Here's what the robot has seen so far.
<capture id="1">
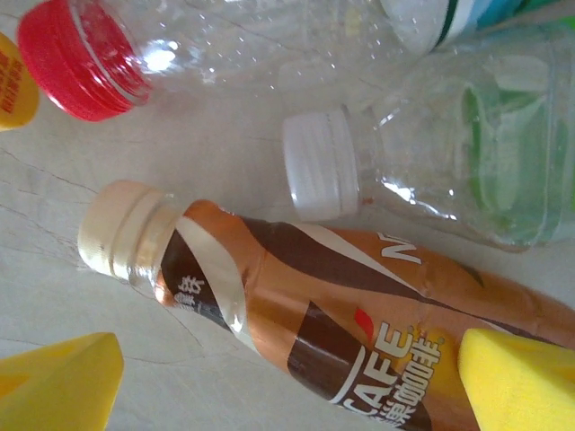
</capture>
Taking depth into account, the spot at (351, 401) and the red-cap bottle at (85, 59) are 4.5 in apart.
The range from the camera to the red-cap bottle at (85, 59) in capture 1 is 3.5 in.
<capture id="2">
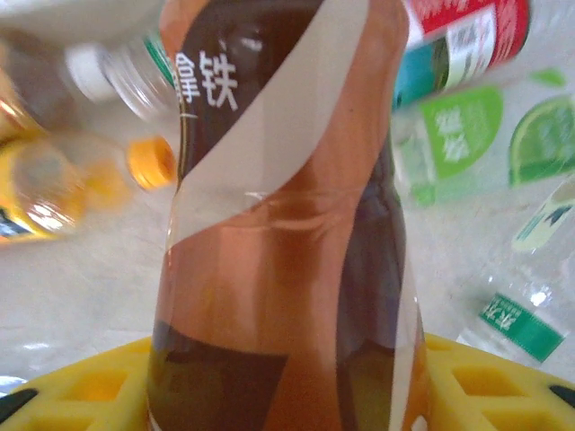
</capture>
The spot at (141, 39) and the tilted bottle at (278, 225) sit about 7.9 in from each other.
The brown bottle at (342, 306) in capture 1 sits 3.8 in from the camera.
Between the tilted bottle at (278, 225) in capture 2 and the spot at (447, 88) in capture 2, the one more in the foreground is the tilted bottle at (278, 225) in capture 2.
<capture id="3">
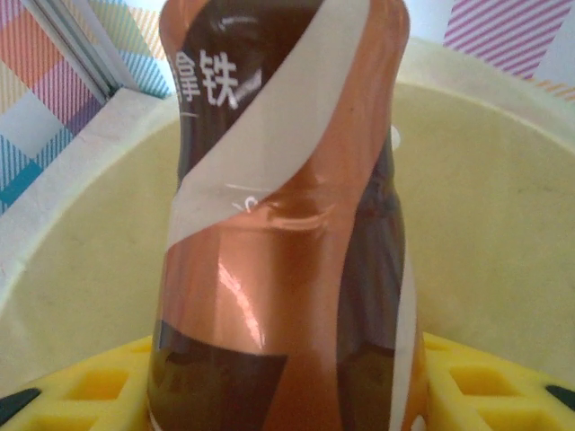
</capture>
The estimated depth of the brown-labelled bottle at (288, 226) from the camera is 2.2 in.
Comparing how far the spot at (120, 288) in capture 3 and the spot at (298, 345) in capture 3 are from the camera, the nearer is the spot at (298, 345) in capture 3.
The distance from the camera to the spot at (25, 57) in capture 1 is 3.5 in.
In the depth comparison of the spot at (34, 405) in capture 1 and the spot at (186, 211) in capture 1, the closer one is the spot at (34, 405) in capture 1.
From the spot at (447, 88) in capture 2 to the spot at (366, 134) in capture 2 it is 6.6 in.
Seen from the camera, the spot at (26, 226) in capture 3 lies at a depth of 21.5 in.
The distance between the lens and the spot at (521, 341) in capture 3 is 8.0 in.
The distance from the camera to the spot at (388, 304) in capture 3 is 2.3 in.
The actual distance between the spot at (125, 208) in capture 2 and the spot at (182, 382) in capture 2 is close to 8.7 in.
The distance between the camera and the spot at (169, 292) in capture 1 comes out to 4.4 in.
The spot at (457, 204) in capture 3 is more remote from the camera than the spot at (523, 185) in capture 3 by 1.7 in.
